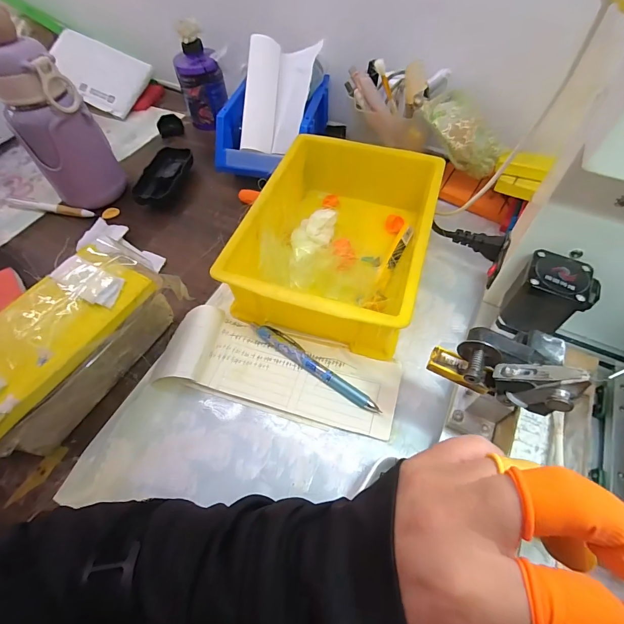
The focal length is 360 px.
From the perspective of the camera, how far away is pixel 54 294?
0.929 ft

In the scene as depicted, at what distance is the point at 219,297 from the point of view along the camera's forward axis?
1.281 ft

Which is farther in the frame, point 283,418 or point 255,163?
point 255,163

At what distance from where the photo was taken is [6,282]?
1.335 ft

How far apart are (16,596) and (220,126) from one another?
0.473 metres

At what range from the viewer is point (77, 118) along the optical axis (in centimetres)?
40.4

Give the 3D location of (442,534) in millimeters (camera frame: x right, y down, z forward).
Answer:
(42, 71, 115)

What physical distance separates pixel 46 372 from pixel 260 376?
16.2 cm

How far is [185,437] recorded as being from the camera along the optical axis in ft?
1.018

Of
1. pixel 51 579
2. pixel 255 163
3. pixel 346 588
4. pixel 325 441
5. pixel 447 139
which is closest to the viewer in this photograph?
pixel 346 588

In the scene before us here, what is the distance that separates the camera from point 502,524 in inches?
4.36

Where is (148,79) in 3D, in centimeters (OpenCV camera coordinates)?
(-28.2, -40.1, 61.9)

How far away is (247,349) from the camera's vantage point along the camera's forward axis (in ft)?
1.145

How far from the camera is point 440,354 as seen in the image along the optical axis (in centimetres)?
22.6

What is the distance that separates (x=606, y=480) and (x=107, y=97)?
804mm

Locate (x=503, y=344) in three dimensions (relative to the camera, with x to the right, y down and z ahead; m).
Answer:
(0.109, 0.018, 0.204)

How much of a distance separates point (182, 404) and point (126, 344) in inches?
2.93

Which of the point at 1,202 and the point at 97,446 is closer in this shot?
the point at 97,446

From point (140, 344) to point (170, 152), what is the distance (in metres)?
0.324

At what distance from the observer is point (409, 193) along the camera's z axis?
44.6 cm

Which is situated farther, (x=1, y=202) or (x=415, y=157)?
(x=1, y=202)

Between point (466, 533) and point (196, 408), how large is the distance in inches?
10.22

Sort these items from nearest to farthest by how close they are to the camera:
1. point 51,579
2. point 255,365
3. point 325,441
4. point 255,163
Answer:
1. point 51,579
2. point 325,441
3. point 255,365
4. point 255,163
